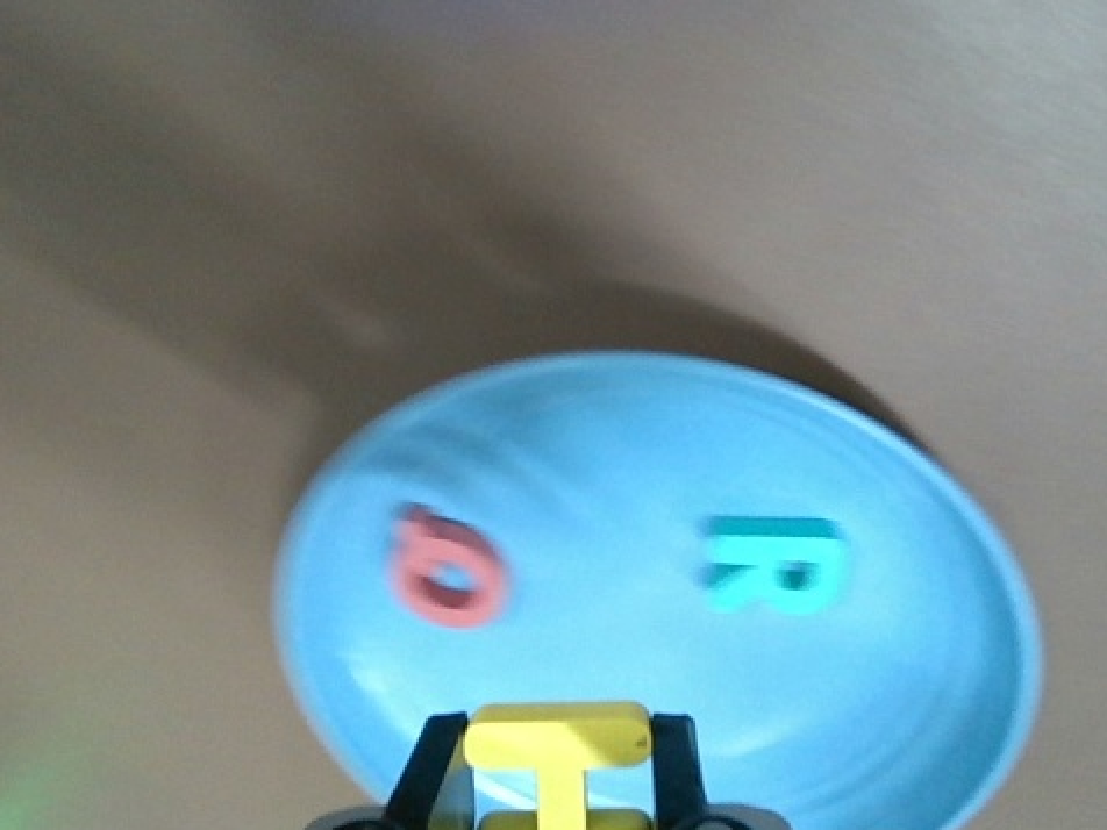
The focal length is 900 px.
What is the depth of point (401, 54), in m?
0.19
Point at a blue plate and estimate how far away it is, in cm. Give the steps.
Location: (673, 533)
Edges: (286, 539), (1038, 652)
Size in pixels = √((1038 − 286)² + (652 − 539)²) = 760 px
Physical size ≈ 18.3 cm
Depth = focal length × physical size ÷ size in pixels = 900 × 18.3 ÷ 760 = 21.7 cm
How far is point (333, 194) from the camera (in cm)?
20.4
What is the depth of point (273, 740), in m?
0.30
